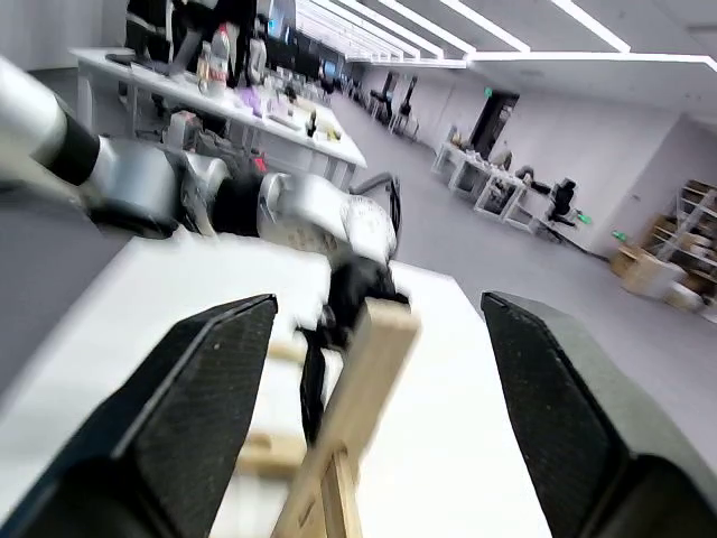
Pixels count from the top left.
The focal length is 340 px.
point (27,145) depth estimate: 8.7 in.
depth reading for point (92,424): 2.0 in.
point (248,498) distance from lens: 12.5 in.
point (291,189) z distance from camera: 11.1 in.
distance point (92,424) to point (21,82): 11.1 in.
point (391,376) depth from viewpoint: 8.5 in.
